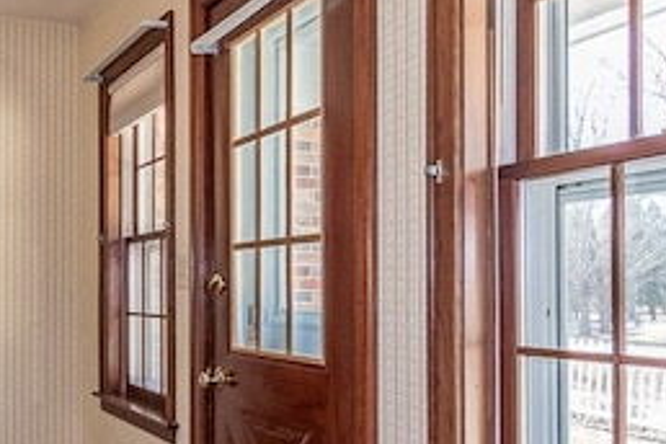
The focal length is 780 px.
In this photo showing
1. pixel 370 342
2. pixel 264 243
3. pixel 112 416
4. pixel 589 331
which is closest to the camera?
pixel 589 331

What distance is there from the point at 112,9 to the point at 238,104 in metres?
1.43

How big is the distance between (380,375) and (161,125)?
184 centimetres

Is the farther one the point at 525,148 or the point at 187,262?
the point at 187,262

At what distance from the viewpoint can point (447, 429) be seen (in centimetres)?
160

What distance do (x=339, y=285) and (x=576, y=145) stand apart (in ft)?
2.28

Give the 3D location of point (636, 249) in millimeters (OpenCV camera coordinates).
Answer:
(507, 55, 1424)

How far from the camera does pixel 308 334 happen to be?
219cm

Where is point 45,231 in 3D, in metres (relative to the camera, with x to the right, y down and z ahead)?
(-1.54, 0.05, 4.00)

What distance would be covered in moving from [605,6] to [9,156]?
127 inches

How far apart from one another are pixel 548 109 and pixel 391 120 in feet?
1.20

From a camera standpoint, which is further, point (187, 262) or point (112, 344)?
point (112, 344)

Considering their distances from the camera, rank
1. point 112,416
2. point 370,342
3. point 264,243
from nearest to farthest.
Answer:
1. point 370,342
2. point 264,243
3. point 112,416

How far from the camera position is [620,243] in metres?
1.44

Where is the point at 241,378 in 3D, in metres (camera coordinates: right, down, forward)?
(-0.30, 0.50, 2.42)

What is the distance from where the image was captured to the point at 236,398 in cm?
245

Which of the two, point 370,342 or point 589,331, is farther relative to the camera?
point 370,342

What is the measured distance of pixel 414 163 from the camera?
69.8 inches

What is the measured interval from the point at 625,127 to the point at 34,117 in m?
3.31

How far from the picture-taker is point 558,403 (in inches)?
60.5

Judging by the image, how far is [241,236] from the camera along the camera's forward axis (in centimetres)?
255

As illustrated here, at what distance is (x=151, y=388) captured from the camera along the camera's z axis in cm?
330

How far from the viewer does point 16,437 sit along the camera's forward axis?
3.81 m
